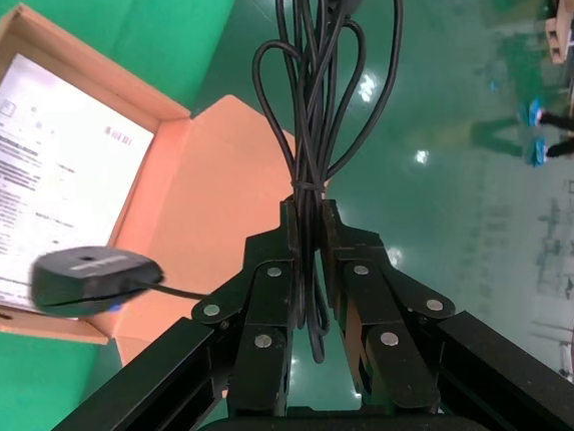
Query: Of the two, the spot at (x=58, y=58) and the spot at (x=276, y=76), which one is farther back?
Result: the spot at (x=276, y=76)
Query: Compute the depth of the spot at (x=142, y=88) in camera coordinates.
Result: around 412 millimetres
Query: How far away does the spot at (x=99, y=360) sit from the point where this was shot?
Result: around 463 millimetres
